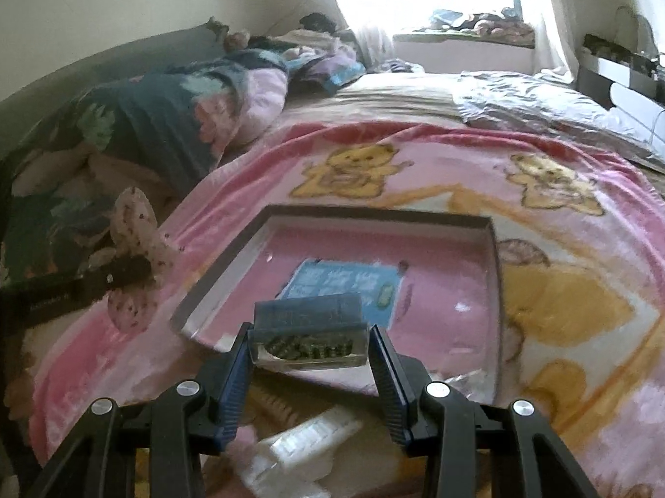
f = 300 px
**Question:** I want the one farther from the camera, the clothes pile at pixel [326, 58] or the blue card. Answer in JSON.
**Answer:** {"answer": "clothes pile"}

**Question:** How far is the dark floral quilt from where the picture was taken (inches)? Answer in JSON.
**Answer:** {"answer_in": 18.5}

